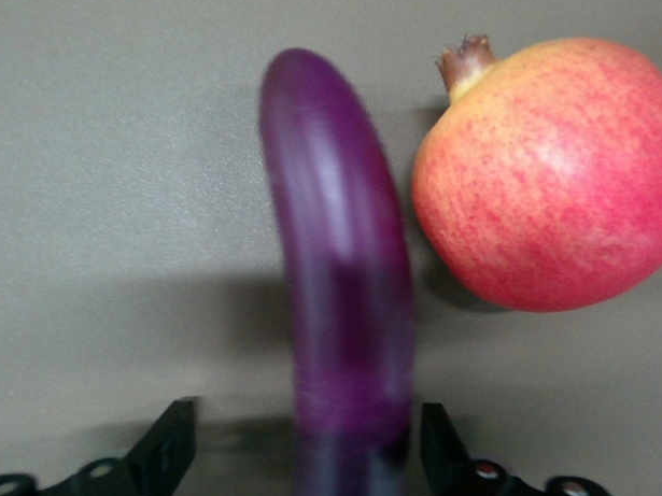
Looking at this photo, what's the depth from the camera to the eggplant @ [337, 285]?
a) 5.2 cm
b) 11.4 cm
b
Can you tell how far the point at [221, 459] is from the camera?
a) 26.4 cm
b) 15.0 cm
b
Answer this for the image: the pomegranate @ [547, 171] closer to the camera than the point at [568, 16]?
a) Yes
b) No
a
